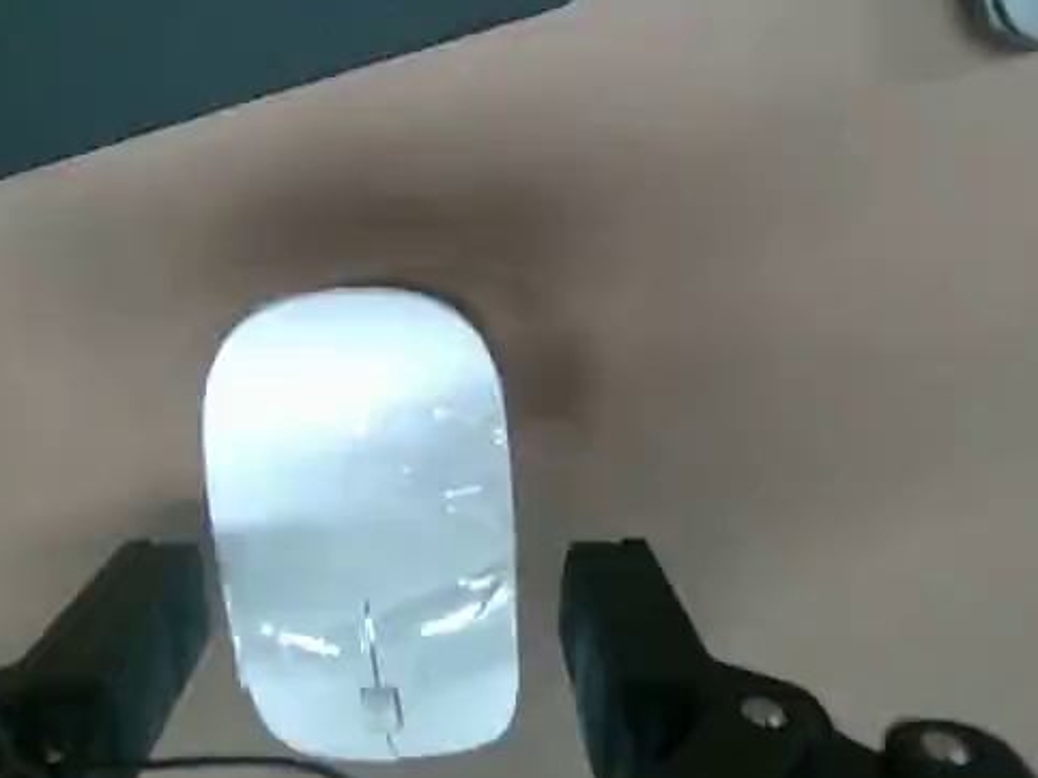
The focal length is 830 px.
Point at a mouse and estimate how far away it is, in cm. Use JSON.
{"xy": [359, 491], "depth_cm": 15.4}
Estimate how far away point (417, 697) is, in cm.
16.7
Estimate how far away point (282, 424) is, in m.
0.15
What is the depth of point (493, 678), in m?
0.17
